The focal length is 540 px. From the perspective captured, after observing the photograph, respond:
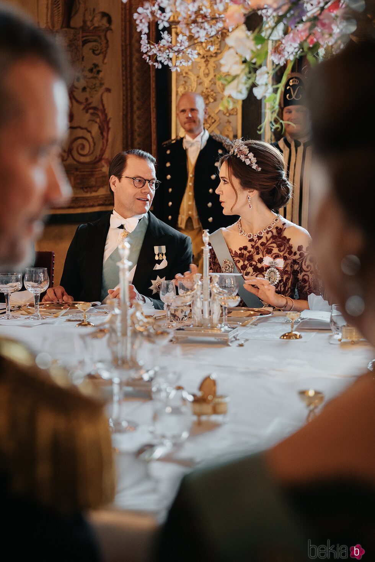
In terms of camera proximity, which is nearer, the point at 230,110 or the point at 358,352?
the point at 358,352

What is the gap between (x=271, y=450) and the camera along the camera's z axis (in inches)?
25.6

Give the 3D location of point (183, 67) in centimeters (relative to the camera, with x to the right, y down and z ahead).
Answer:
(-4, -210, 533)

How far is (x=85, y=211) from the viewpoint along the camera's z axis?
19.3 feet

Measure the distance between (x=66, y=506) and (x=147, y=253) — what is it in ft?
8.51

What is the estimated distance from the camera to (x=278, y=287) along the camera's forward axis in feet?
9.49

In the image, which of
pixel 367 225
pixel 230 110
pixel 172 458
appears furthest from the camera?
pixel 230 110

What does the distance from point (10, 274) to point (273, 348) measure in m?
1.23

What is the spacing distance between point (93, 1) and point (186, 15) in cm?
516

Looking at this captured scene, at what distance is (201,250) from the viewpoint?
16.1ft

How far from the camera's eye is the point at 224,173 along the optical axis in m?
3.15

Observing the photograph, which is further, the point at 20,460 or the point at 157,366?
the point at 157,366

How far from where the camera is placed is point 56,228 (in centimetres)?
613

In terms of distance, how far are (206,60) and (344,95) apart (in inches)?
200

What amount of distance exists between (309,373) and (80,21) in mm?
5553

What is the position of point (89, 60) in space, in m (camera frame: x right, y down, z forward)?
(-1.05, -2.38, 5.86)

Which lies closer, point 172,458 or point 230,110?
point 172,458

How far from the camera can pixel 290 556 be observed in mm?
599

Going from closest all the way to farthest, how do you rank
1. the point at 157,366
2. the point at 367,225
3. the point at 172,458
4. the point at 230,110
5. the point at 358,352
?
the point at 367,225 < the point at 172,458 < the point at 157,366 < the point at 358,352 < the point at 230,110

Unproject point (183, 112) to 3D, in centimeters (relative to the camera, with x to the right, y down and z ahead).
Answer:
(-4, -147, 473)

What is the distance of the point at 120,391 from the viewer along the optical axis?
41.4 inches

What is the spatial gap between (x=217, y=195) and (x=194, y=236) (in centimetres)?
45

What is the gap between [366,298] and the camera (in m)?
0.64
